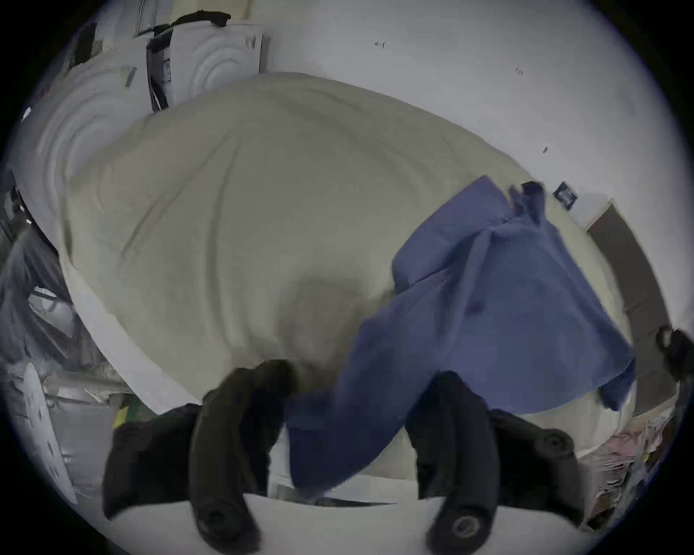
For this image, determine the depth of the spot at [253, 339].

110 mm

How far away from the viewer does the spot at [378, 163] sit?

230 mm

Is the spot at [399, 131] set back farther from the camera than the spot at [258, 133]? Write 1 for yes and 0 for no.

1

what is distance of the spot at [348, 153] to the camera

228 mm

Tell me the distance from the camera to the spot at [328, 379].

108 mm

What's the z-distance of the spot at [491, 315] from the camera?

155 mm

